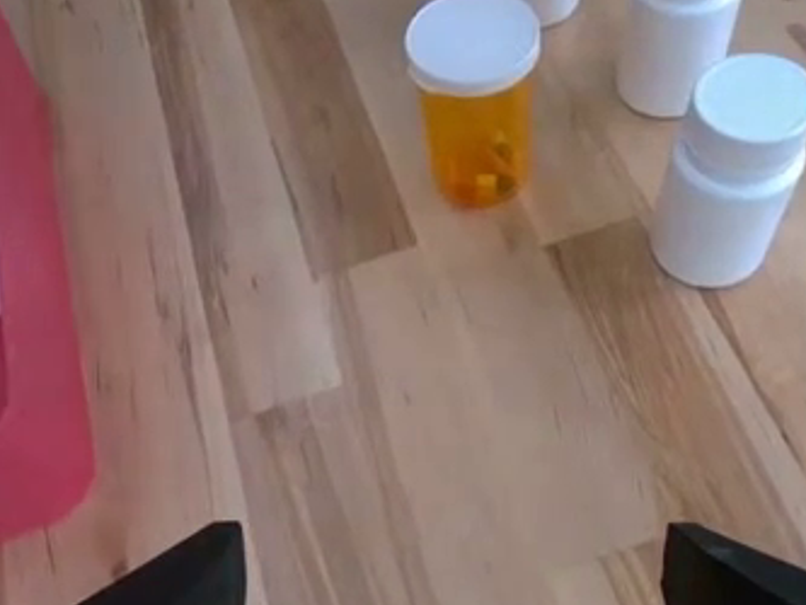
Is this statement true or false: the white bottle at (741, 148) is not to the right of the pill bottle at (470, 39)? false
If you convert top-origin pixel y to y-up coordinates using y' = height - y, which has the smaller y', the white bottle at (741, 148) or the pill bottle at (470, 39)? the white bottle
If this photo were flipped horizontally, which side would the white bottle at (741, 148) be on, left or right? left
